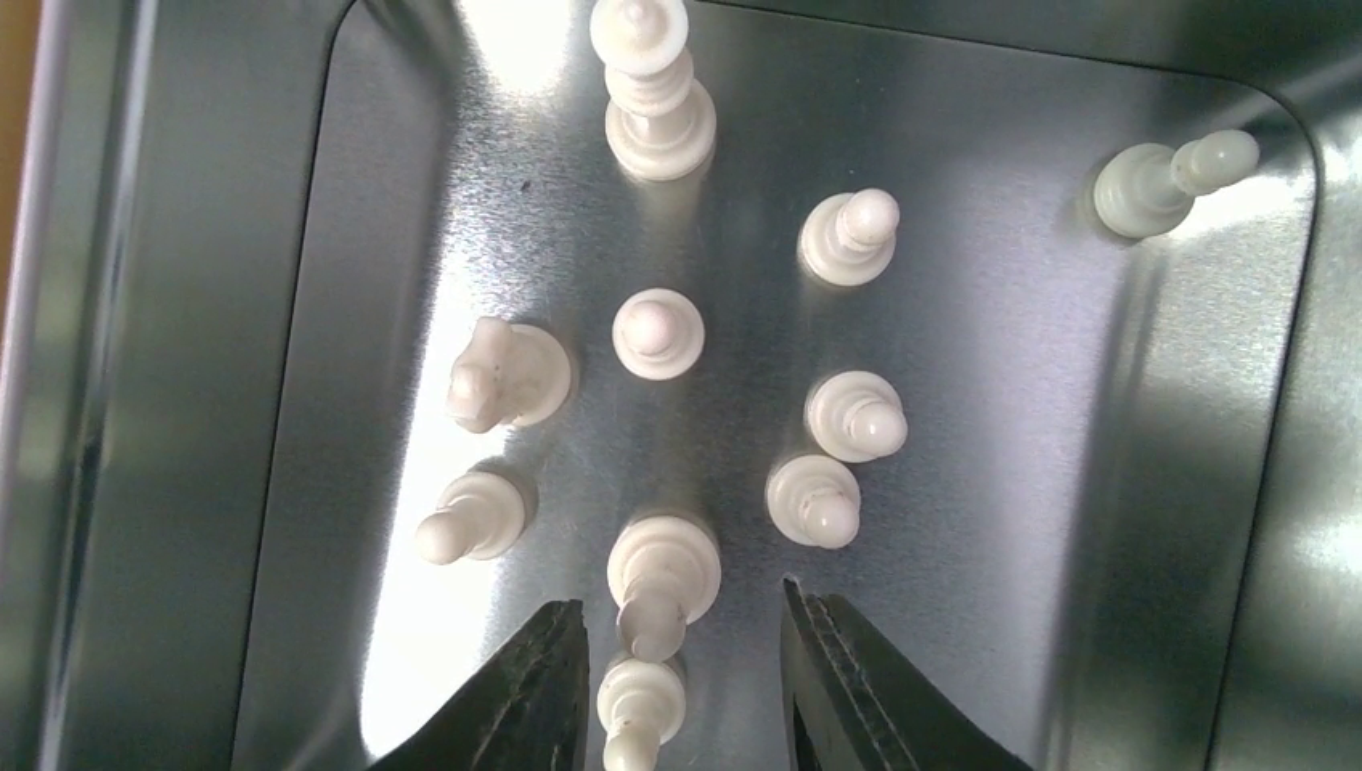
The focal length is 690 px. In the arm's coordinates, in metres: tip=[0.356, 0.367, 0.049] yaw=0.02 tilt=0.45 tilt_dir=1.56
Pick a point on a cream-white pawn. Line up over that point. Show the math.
Cream-white pawn: pixel (1150, 180)
Going straight down, the gripper lands at: (698, 602)
Gap right in the image ≈ 0.074 m
Gap up in the image ≈ 0.068 m
Image right, in the arm's axes = (cos(yaw), sin(yaw)) = (cos(0.02), sin(0.02)) = (1.000, 0.020)
Image up, in the arm's axes = (-sin(yaw), cos(yaw)) = (-0.020, 1.000)
Move = gap right × image right + gap up × image up = 0.074 × (1.000, 0.020) + 0.068 × (-0.020, 1.000) = (0.073, 0.069) m
Target = tip + move = (0.356, 0.367) + (0.073, 0.069) = (0.429, 0.436) m
Length of the move = √(0.073² + 0.069²) = 0.100 m
Lined up before moving (within 0.02 m)? 0.100 ≥ 0.02, so no
